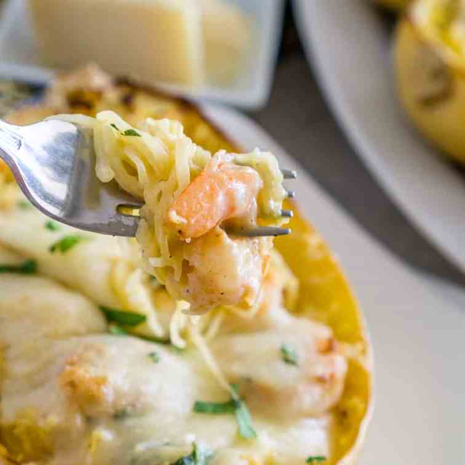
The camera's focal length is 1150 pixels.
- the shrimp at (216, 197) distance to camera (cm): 33.4
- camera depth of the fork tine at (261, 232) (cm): 34.7
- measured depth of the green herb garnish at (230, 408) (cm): 38.2
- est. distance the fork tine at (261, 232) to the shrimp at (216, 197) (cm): 2.2
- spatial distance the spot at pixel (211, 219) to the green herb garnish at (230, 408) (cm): 7.9
